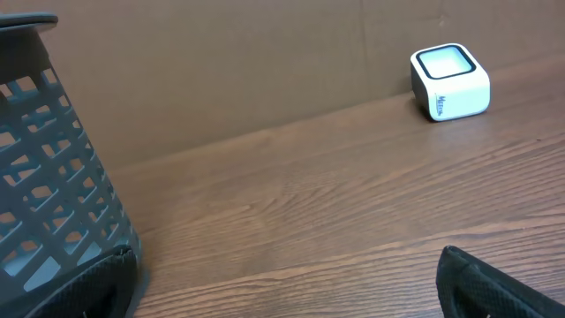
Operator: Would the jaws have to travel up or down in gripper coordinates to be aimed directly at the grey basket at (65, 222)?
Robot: Down.
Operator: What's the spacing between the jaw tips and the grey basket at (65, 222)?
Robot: Approximately 213 millimetres.
